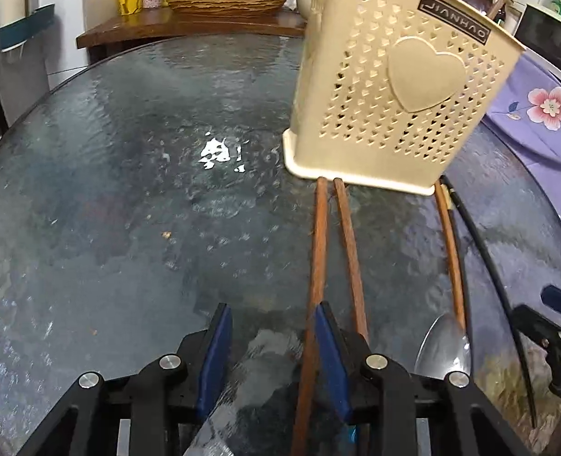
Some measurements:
What's the z-distance of the spot at pixel column 443, row 163 from the camera in m? Tell me briefly.
It's about 0.193 m away.
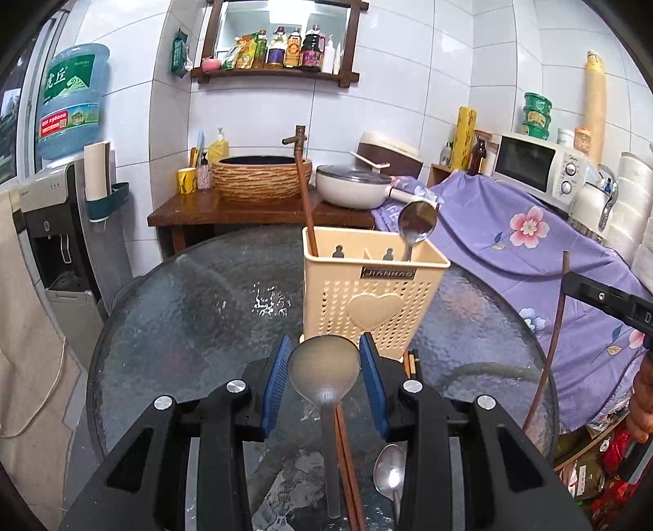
What's the z-distance of the spot at pixel column 291, row 130 from the camera in m? Tell me briefly.
It's about 1.029 m away.
